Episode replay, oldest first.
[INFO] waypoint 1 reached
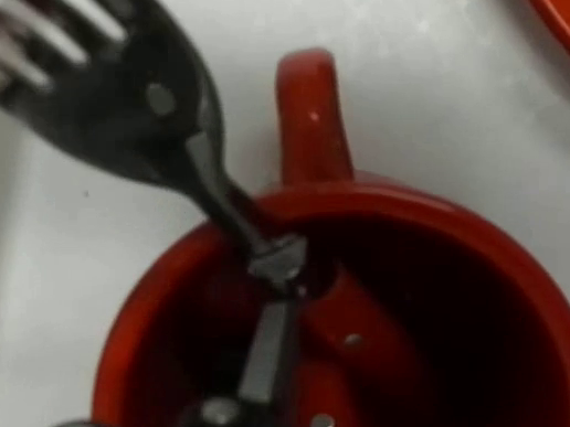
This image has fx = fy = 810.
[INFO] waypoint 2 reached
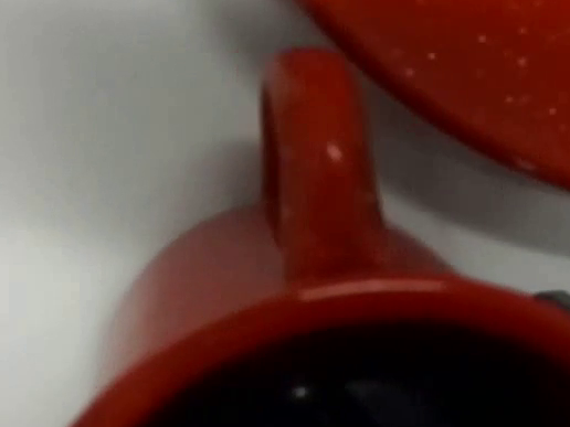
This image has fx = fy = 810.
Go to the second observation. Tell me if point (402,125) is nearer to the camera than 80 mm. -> nope
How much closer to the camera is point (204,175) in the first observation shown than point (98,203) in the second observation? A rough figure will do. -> 30 mm
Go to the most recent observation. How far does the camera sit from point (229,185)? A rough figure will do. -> about 169 mm
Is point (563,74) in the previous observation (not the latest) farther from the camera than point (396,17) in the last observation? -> yep
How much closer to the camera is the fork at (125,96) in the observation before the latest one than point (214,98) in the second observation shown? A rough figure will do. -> 35 mm
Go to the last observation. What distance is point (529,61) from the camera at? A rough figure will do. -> about 149 mm
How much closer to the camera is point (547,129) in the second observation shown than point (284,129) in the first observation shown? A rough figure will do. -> 26 mm
